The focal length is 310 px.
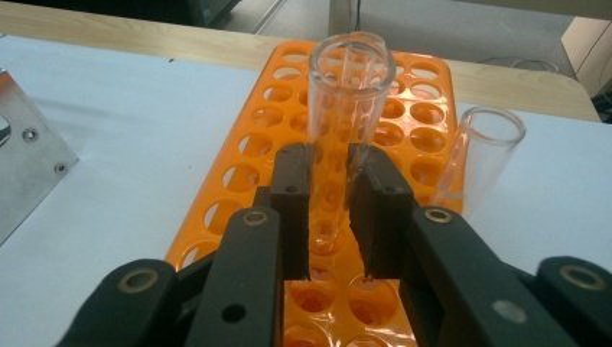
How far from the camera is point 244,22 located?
179.7cm

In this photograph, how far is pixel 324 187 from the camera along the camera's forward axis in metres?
0.085

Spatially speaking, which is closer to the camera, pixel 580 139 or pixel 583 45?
pixel 580 139

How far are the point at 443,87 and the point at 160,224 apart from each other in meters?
0.197

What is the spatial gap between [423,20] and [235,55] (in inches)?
70.25

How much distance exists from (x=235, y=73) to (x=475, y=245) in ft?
0.891

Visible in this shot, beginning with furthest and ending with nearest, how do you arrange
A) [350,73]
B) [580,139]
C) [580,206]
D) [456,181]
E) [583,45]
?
[583,45] > [580,139] > [580,206] > [456,181] > [350,73]

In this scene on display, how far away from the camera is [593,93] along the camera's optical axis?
4.286 ft

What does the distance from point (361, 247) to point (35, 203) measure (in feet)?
0.715

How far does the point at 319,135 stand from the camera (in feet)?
0.241

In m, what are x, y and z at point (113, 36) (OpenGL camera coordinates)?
(-0.230, 0.163, -0.372)

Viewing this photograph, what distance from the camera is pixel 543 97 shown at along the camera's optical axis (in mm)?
304

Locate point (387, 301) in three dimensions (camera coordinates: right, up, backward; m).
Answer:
(0.031, -0.048, -0.117)

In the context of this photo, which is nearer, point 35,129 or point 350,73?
point 350,73

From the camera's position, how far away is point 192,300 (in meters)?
0.065

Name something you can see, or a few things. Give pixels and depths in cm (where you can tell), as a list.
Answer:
- orange tube rack [260, 152]: 16.5 cm
- clear test tube [351, 87]

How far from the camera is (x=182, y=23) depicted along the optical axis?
1.378 m

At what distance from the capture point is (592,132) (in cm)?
24.5
